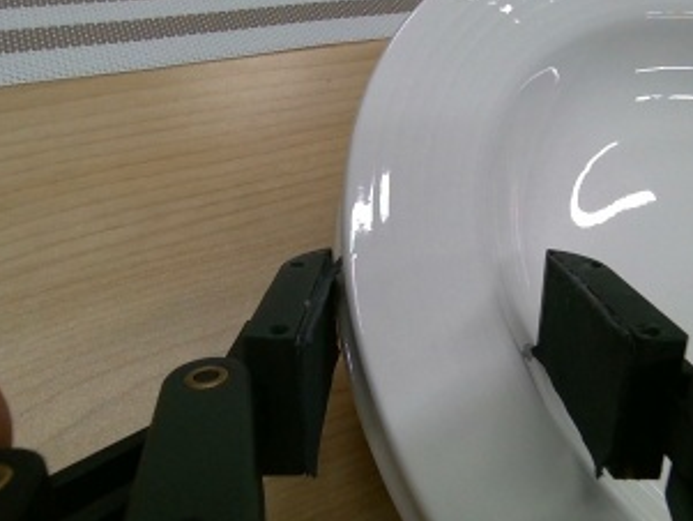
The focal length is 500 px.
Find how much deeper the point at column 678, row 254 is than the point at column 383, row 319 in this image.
Roughly 6 cm
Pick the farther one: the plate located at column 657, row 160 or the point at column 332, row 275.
The plate located at column 657, row 160
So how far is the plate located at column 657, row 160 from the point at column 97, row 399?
Roughly 17 cm
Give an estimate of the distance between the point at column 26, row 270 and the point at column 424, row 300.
Roughly 11 cm
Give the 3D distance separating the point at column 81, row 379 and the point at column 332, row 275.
Roughly 7 cm
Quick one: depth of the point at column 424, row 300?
Roughly 9 cm
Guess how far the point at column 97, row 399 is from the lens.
Roughly 12 cm
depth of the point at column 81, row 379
Roughly 12 cm
